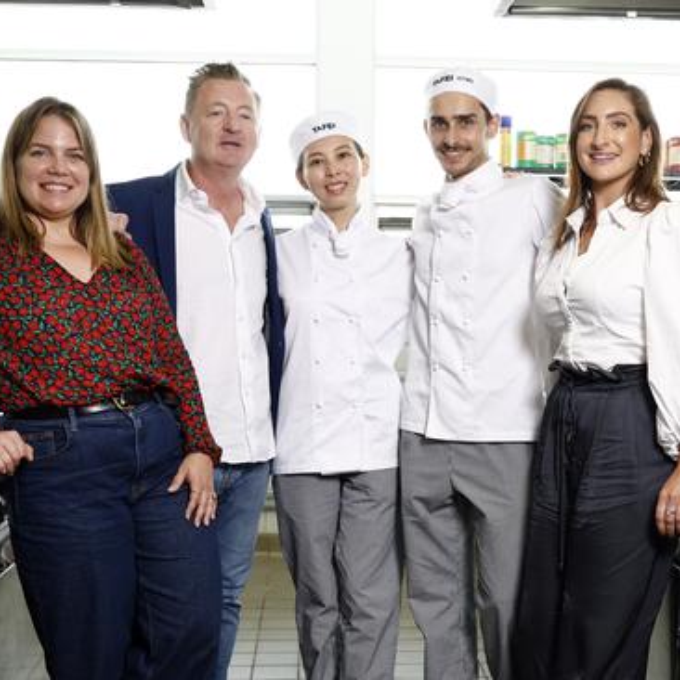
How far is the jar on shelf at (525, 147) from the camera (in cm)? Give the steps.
Edges: (525, 130), (525, 168)
Physical size ≈ 15.5 cm
Size in the image = 168 - 130 = 38 px
Focal length ≈ 870 px
Depth = focal length * physical size / size in the image = 870 * 15.5 / 38 = 354.9 cm
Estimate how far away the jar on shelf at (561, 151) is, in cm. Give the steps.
Edges: (560, 133), (560, 174)
Physical size ≈ 16.9 cm
Size in the image = 174 - 133 = 41 px
Depth = focal length * physical size / size in the image = 870 * 16.9 / 41 = 358.6 cm
